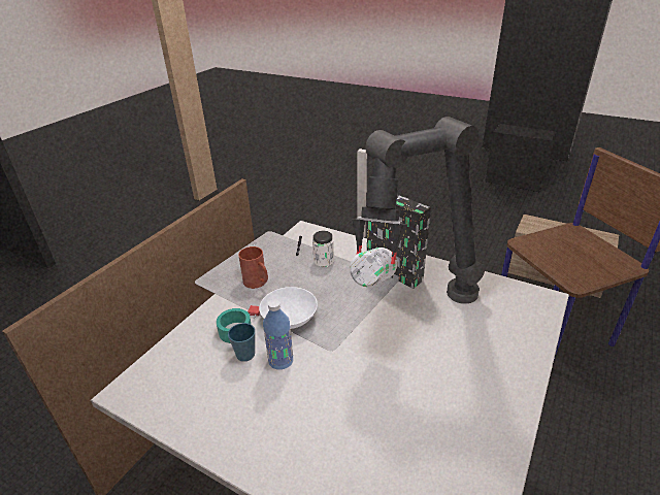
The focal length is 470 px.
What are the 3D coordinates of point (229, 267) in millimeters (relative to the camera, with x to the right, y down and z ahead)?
(-354, 71, 1667)

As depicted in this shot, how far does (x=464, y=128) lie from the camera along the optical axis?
3.599ft

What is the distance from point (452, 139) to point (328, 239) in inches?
23.95

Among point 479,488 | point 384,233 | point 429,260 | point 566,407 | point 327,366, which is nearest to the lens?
point 479,488

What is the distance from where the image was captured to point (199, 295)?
1.907 metres

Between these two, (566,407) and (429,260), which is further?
(566,407)

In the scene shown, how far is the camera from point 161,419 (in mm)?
1157

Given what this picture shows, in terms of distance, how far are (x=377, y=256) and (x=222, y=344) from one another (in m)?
0.543

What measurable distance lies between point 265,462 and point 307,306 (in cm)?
50.5

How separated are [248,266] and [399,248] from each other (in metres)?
0.488

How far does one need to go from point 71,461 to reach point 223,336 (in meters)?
1.032

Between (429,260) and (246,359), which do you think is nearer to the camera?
(246,359)

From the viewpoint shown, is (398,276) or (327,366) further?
(398,276)

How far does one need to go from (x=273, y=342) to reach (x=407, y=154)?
58.3 cm

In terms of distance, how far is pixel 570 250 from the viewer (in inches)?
83.82

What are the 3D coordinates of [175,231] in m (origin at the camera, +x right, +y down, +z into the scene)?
(-0.553, -0.057, 1.698)

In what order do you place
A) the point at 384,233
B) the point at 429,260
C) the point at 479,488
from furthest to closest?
1. the point at 429,260
2. the point at 384,233
3. the point at 479,488

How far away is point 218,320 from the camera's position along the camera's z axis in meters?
1.374

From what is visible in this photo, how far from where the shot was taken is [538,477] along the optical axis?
173.5 centimetres

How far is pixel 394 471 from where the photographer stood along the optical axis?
1.028 meters

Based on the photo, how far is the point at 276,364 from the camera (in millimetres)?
1265

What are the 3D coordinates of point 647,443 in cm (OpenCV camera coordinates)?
(123.0, 76.2, 183.5)

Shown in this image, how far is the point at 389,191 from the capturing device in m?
1.150
